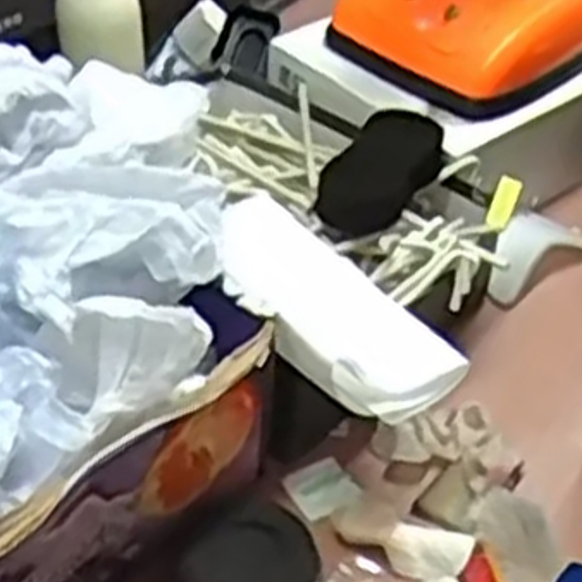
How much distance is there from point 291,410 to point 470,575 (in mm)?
170

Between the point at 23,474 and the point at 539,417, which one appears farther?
the point at 539,417

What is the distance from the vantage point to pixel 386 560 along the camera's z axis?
2.665 ft

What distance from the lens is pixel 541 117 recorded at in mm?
1055

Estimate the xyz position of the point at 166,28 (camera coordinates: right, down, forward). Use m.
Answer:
(-0.119, -0.251, 1.238)

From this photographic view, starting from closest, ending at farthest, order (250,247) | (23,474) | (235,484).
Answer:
(23,474) → (235,484) → (250,247)

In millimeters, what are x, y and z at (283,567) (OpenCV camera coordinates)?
(-5, 169, 764)

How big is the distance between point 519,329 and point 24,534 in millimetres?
484

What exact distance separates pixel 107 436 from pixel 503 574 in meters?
0.273

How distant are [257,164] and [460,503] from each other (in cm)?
31.6

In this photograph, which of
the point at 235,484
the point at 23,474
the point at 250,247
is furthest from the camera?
the point at 250,247

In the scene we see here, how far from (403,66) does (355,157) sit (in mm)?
117

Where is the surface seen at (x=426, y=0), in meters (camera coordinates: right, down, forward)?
(0.109, -0.232, 1.025)

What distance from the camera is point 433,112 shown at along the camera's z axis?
988 mm

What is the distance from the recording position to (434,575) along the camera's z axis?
0.798 metres

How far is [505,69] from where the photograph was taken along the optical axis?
3.403ft

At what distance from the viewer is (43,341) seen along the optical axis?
2.473 feet

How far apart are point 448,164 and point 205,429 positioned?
34.1 cm

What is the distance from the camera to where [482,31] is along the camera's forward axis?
1.012 meters

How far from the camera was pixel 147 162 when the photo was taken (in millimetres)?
822

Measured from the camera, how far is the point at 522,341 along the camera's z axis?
1.002 m

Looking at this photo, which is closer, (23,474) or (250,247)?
(23,474)
